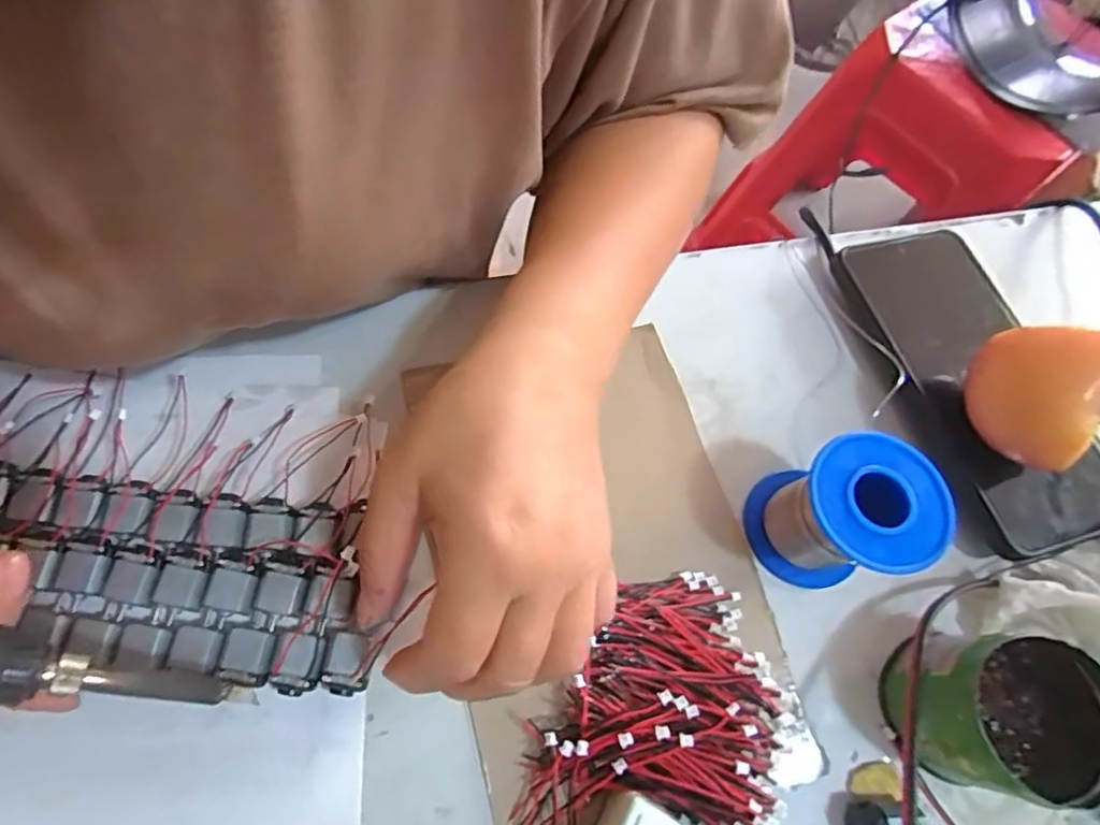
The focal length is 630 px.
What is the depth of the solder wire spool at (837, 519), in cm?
26.5
